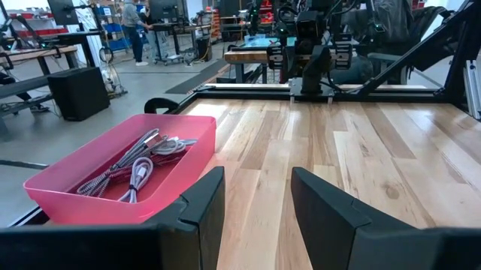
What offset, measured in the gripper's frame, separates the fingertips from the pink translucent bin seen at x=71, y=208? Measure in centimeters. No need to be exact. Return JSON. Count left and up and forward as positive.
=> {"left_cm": 22, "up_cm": -13, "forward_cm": 15}
